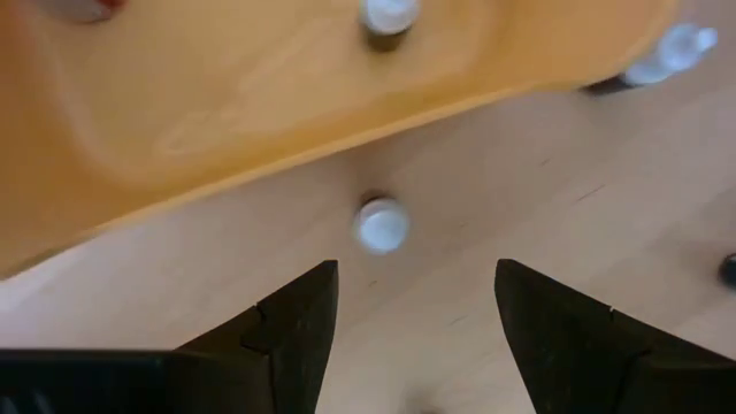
### To get the small bottle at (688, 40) to the white cap at (382, 220), which way does it have to go in the frame: down or up?
Down

### From the camera's view, to reach the white cap at (382, 220), which way must the small bottle travel horizontally?
Left

### In camera-relative terms, what left/right, up/down and forward/back movement carries the yellow tray at (169, 101) to the position of the white cap at (382, 220)? Use mm.
82 mm right / 45 mm down / 19 mm back

